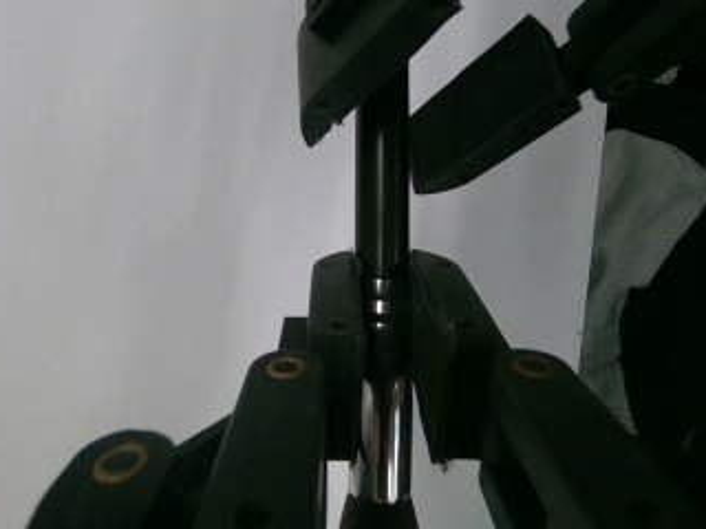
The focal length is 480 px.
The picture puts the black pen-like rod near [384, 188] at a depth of 0.087 meters.
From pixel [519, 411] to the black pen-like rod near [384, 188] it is 0.044 meters.
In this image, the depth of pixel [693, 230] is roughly 0.340 meters.
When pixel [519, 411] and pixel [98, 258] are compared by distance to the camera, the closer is pixel [519, 411].
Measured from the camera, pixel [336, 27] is 0.076 meters away.
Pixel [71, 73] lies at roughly 0.229 meters from the camera.
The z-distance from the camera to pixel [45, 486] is 0.200 meters.
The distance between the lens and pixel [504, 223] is 0.222 meters.
